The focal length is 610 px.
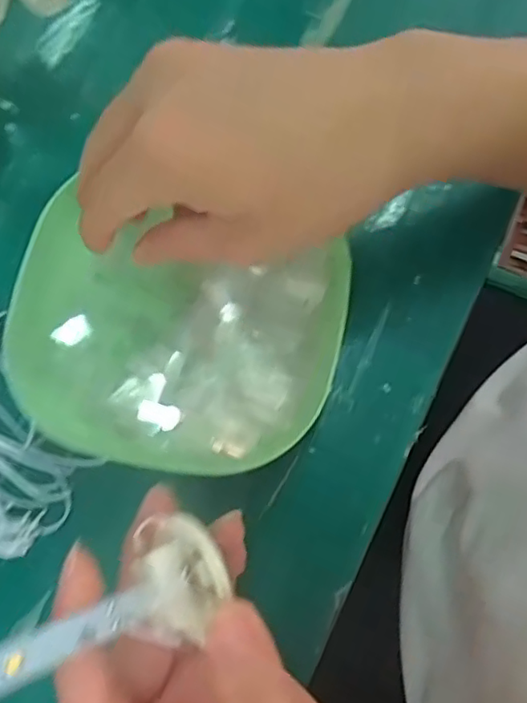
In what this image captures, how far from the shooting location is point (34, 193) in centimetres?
35.2

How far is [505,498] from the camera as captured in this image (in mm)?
354

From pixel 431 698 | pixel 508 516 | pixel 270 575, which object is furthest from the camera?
pixel 431 698

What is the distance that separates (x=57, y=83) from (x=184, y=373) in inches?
7.50

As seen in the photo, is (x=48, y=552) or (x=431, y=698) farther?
(x=431, y=698)

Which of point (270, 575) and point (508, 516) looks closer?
point (270, 575)

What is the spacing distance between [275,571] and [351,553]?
34 mm

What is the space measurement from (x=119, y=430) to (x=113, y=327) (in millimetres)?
51

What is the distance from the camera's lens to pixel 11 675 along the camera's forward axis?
153 millimetres

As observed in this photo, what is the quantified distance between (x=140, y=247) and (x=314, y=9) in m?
0.188

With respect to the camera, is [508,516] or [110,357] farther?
[508,516]

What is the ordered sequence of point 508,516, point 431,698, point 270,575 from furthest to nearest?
point 431,698 > point 508,516 > point 270,575

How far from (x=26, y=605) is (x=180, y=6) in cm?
32.0

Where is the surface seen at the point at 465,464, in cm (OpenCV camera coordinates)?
(13.6, 7.7, 40.9)

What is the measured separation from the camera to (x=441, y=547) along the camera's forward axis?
40.8 cm

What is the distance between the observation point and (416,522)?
434mm

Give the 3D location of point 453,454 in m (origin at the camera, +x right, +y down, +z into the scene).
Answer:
(0.133, 0.072, 0.426)

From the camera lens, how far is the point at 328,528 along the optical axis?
27.0cm

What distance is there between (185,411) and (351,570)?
0.101 meters

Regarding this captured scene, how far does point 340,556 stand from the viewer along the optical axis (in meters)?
0.267

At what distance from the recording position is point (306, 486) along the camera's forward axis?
274 mm

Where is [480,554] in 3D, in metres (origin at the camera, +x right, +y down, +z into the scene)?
(0.123, 0.115, 0.344)

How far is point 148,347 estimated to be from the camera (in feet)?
0.943
